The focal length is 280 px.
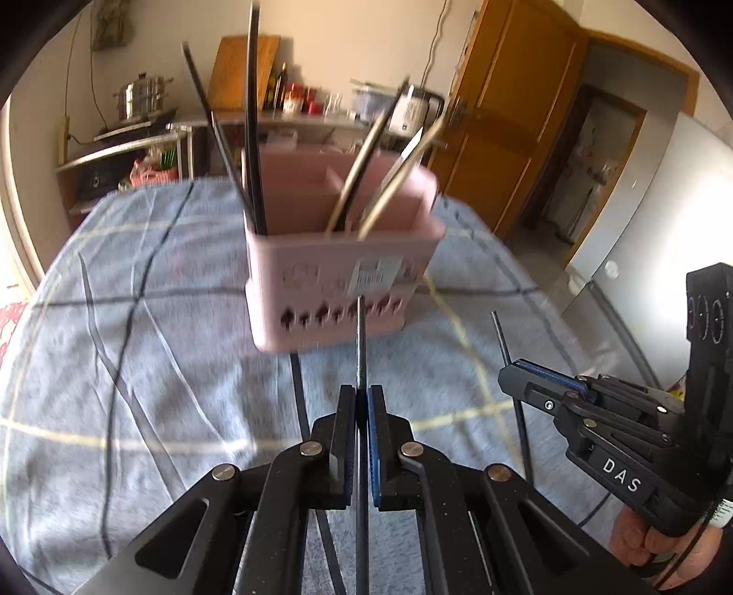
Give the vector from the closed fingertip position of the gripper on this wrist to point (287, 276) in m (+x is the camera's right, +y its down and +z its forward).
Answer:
(-0.049, -0.063, 0.047)

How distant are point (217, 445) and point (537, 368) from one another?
8.42 inches

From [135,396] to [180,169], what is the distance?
1121 mm

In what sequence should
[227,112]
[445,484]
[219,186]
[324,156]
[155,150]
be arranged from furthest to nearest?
[227,112]
[155,150]
[219,186]
[324,156]
[445,484]

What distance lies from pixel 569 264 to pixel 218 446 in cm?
308.9

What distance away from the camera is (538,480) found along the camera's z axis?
188 millimetres

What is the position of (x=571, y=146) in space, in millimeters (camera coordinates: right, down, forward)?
(2332, -1951, 2035)

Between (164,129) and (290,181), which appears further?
(164,129)

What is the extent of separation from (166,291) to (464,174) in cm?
151.9

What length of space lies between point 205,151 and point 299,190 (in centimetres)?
135.2

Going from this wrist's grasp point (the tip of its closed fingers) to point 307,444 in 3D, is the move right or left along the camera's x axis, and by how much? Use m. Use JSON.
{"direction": "left", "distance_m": 0.017}

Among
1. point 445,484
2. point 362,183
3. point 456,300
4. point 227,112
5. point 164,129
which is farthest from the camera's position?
point 227,112

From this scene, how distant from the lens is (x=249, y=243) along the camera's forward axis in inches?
6.16

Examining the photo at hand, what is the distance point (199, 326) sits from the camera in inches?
8.74

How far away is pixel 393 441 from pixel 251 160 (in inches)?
5.87

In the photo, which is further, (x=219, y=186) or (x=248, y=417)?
(x=219, y=186)

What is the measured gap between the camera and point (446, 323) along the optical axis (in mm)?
292

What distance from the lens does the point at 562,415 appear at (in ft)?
0.349

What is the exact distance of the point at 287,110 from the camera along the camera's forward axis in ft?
3.392

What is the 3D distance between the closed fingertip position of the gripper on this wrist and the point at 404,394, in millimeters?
106

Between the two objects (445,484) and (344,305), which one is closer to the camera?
(445,484)

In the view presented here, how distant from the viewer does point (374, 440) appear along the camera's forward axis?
8.5cm

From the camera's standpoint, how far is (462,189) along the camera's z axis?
1.391 m

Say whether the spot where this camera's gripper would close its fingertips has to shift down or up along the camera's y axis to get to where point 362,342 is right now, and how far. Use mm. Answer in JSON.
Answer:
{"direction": "up", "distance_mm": 24}

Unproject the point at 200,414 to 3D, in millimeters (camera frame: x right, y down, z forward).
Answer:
(-119, 69, 174)

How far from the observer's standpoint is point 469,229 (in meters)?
0.478

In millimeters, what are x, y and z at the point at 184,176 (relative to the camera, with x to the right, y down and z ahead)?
(-747, -603, 887)
